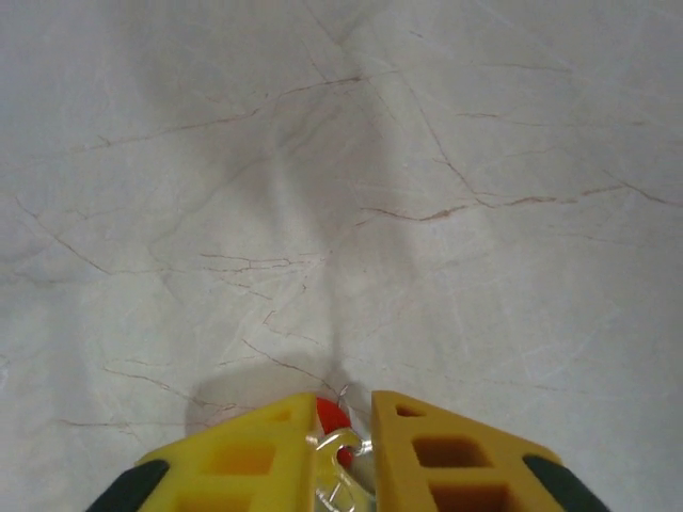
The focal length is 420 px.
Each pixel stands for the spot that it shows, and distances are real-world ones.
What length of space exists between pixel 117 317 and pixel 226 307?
40 millimetres

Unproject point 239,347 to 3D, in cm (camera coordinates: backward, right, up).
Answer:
(-12.4, -2.9, -2.6)

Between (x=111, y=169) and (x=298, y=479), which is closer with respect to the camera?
(x=298, y=479)

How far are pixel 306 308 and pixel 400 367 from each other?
31 millimetres

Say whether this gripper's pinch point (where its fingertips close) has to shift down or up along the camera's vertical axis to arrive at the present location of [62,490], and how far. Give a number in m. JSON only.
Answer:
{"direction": "down", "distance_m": 0.037}

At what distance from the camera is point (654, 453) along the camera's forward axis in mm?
92

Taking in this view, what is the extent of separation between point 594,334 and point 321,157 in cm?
8.9

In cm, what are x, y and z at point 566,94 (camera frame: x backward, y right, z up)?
(-11.6, 6.4, 4.5)

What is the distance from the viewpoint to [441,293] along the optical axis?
11.2cm

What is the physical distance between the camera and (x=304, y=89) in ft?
0.456

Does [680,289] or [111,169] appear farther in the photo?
[111,169]

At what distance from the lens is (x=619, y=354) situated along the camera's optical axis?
0.098m

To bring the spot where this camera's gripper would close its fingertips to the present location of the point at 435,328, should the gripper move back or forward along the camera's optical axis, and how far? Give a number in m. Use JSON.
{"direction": "forward", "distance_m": 0.017}

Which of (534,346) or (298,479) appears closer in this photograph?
(298,479)

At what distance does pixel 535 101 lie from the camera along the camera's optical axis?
0.117 metres

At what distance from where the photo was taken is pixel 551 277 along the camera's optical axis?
0.347 ft

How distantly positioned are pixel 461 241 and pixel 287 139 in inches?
2.54

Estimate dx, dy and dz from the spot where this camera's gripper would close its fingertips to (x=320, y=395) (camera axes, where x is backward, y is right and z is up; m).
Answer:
(-0.021, -0.006, -0.002)

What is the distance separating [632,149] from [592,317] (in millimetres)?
45

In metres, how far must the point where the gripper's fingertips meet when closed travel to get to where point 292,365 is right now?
0.029

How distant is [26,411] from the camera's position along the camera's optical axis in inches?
5.47

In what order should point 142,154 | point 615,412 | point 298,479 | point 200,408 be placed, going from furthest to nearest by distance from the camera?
point 142,154, point 200,408, point 615,412, point 298,479

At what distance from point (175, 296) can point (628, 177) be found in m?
0.133

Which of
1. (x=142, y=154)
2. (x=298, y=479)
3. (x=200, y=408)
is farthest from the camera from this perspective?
(x=142, y=154)

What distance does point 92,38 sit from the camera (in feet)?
0.569

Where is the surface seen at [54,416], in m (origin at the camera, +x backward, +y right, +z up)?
(-0.135, -0.092, -0.052)

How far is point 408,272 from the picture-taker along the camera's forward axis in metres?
0.116
